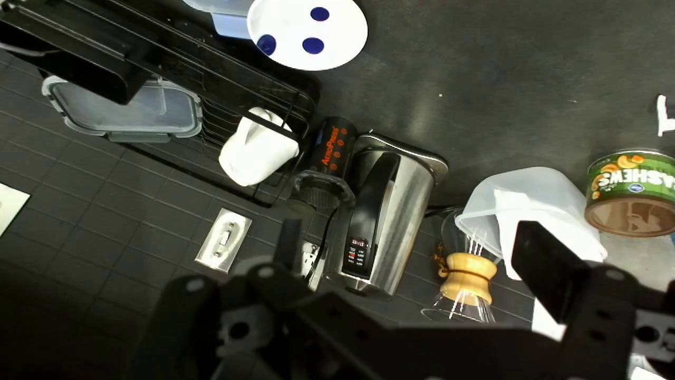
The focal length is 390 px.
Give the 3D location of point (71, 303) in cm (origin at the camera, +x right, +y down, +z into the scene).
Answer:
(-44.9, 19.2, 65.4)

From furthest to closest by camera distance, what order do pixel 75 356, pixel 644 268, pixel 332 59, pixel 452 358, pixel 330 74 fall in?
pixel 644 268, pixel 75 356, pixel 330 74, pixel 332 59, pixel 452 358

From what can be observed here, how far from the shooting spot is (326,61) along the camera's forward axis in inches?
20.43

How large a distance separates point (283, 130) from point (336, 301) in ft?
1.61

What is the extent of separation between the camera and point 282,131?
56.5cm

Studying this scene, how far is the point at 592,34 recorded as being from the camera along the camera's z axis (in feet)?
1.24

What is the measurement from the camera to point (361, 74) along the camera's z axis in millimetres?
541

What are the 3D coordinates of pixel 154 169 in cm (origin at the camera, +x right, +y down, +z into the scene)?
(-36.6, -4.1, 77.2)

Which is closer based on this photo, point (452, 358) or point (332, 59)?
point (452, 358)

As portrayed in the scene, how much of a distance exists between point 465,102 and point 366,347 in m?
0.49

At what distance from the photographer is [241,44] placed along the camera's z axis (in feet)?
1.87

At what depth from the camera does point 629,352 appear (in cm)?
8.0

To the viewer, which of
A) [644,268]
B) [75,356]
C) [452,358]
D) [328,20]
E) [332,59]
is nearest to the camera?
[452,358]

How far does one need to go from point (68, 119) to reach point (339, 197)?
1.576 feet

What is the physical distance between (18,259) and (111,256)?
0.14 metres

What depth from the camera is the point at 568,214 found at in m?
0.56

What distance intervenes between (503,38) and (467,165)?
26.8 cm

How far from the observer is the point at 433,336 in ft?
0.30

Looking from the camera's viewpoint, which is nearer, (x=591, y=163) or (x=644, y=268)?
(x=591, y=163)

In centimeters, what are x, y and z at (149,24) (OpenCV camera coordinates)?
(-27.1, -23.9, 55.7)

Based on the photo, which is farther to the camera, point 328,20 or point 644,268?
point 644,268

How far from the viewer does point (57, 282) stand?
2.173 feet

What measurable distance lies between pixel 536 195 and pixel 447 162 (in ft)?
0.48
